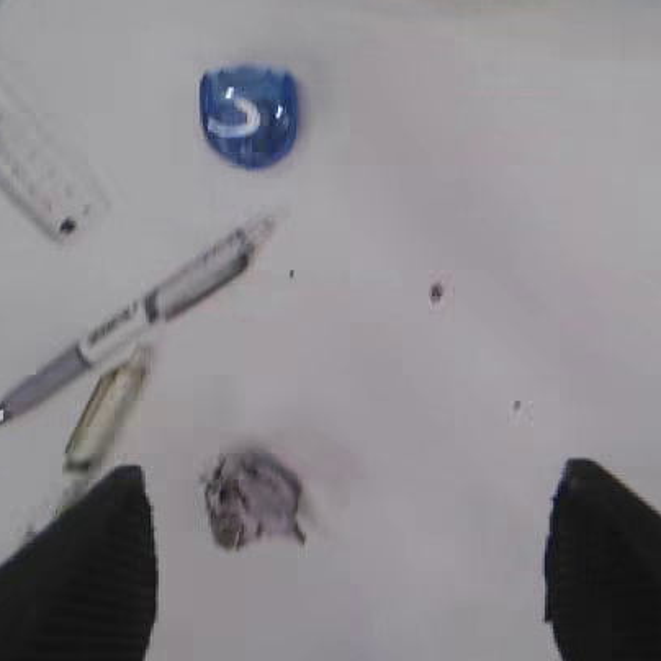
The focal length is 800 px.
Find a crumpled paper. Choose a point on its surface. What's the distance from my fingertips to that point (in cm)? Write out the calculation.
Where the fingertips would meet: at (345, 486), depth ≈ 12.1 cm
Crumpled paper: at (252, 499), depth ≈ 31.4 cm
Ahead = object depth - fingertip depth = 31.4 - 12.1 = 19.3 cm
Right of the fingertips ≈ -3.8 cm
Down from the fingertips ≈ 4.6 cm
Distance = sqrt(ahead^2 + right^2 + down^2) = sqrt(19.3^2 + (-3.8)^2 + 4.6^2) = 20.2 cm
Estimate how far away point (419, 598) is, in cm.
34.3
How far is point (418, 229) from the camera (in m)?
0.33
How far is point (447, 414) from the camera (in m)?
0.34
